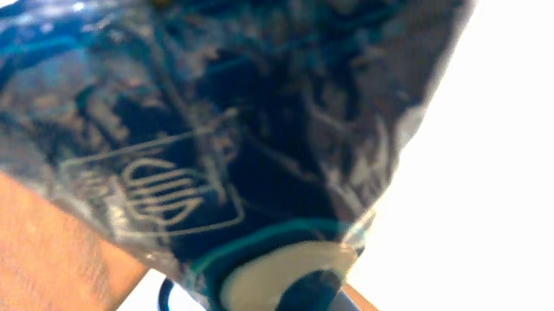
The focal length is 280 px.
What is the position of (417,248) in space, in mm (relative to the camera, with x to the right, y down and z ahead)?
(109, 72, 213)

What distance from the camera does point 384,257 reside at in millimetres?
236

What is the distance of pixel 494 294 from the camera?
206mm

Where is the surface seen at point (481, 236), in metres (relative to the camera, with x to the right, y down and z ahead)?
(0.137, 0.054, 0.183)

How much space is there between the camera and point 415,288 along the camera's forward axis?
0.240m

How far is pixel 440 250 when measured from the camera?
0.204 metres

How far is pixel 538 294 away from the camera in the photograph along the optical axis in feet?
0.622

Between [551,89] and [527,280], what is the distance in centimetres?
13.1

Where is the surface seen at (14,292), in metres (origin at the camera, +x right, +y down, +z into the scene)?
(-0.137, 0.073, 0.148)

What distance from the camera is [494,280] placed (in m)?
0.198

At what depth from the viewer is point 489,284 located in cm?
20.2

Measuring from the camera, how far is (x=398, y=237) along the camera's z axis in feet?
0.712

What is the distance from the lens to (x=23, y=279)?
0.498ft

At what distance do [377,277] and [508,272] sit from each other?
97 mm
